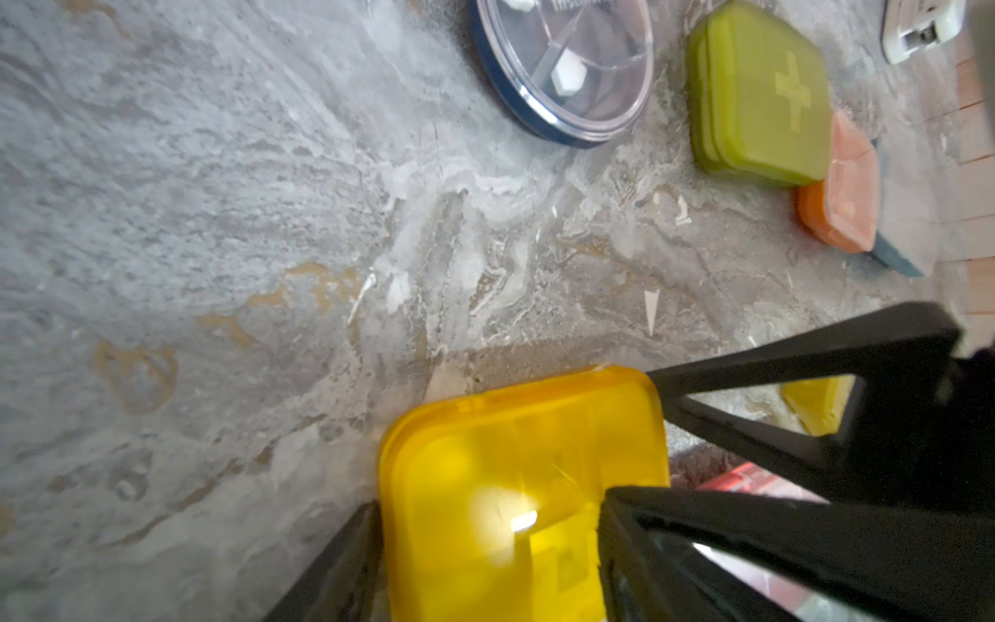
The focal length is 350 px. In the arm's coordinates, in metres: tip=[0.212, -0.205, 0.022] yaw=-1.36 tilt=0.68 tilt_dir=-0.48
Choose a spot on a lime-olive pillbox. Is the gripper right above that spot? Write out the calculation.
Lime-olive pillbox: at (759, 91)
Going straight down, the gripper lands at: (488, 515)
Error right in the image ≈ 0.129 m
Error up in the image ≈ 0.145 m
Image right, in the arm's axes = (cos(yaw), sin(yaw)) = (cos(-1.36), sin(-1.36)) = (0.209, -0.978)
Image up, in the arm's axes = (-sin(yaw), cos(yaw)) = (0.978, 0.209)
Move = error right × image right + error up × image up = 0.129 × (0.209, -0.978) + 0.145 × (0.978, 0.209) = (0.169, -0.096) m
New position = tip + move = (0.212, -0.205) + (0.169, -0.096) = (0.381, -0.301) m
Length of the move = √(0.169² + (-0.096)²) = 0.194 m
Lined up (within 0.02 m)? 0.194 ≥ 0.02, so no
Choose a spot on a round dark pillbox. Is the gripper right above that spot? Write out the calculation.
Round dark pillbox: at (565, 70)
Going straight down, the gripper lands at: (488, 515)
Error right in the image ≈ 0.027 m
Error up in the image ≈ 0.124 m
Image right, in the arm's axes = (cos(yaw), sin(yaw)) = (cos(-1.36), sin(-1.36)) = (0.209, -0.978)
Image up, in the arm's axes = (-sin(yaw), cos(yaw)) = (0.978, 0.209)
Move = error right × image right + error up × image up = 0.027 × (0.209, -0.978) + 0.124 × (0.978, 0.209) = (0.127, 0.000) m
New position = tip + move = (0.212, -0.205) + (0.127, 0.000) = (0.339, -0.205) m
Length of the move = √(0.127² + 0.000²) = 0.127 m
Lined up (within 0.02 m)? 0.127 ≥ 0.02, so no
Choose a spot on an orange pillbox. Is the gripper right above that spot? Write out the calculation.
Orange pillbox: at (840, 188)
Going straight down, the gripper lands at: (488, 515)
Error right in the image ≈ 0.216 m
Error up in the image ≈ 0.121 m
Image right, in the arm's axes = (cos(yaw), sin(yaw)) = (cos(-1.36), sin(-1.36)) = (0.209, -0.978)
Image up, in the arm's axes = (-sin(yaw), cos(yaw)) = (0.978, 0.209)
Move = error right × image right + error up × image up = 0.216 × (0.209, -0.978) + 0.121 × (0.978, 0.209) = (0.163, -0.186) m
New position = tip + move = (0.212, -0.205) + (0.163, -0.186) = (0.375, -0.391) m
Length of the move = √(0.163² + (-0.186)²) = 0.247 m
Lined up (within 0.02 m)? 0.247 ≥ 0.02, so no
